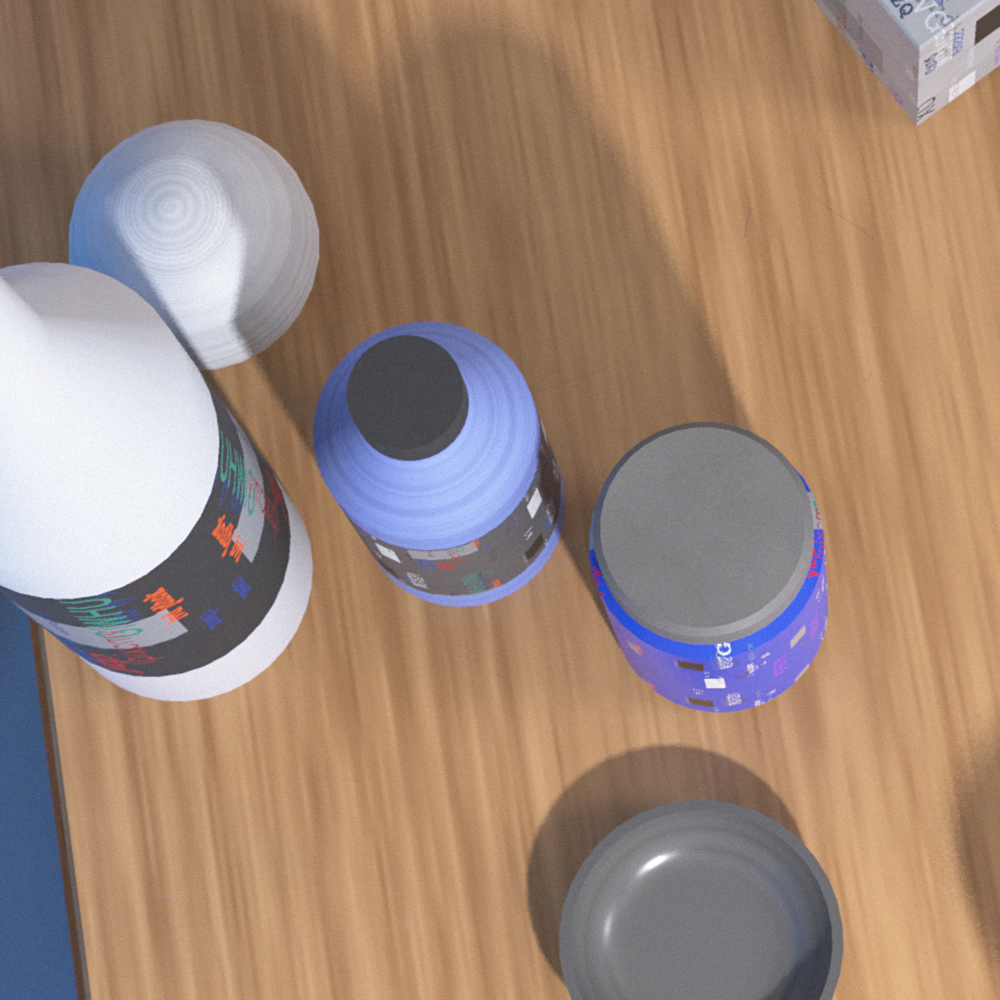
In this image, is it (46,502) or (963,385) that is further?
(963,385)

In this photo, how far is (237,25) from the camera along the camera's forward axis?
3.479 feet

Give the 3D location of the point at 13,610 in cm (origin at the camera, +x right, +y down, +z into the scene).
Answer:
(-24.1, 5.5, 173.8)

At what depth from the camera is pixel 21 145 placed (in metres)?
1.059

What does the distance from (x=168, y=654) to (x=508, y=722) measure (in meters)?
0.109

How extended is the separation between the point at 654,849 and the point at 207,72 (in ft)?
0.893

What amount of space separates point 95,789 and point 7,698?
2.253ft

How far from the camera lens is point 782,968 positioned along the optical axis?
3.202 ft

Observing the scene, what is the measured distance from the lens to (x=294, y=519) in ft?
3.268

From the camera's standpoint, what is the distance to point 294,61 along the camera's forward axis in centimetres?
105.6

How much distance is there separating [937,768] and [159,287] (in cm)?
25.6

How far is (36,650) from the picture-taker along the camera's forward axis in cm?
176.7

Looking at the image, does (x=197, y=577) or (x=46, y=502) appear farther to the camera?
(x=197, y=577)

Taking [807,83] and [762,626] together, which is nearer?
[762,626]

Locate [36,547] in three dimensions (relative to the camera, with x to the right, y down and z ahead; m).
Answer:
(-0.109, 0.011, 0.828)

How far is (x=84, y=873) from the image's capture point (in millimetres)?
1007

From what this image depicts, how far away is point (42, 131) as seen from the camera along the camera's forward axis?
1059 mm
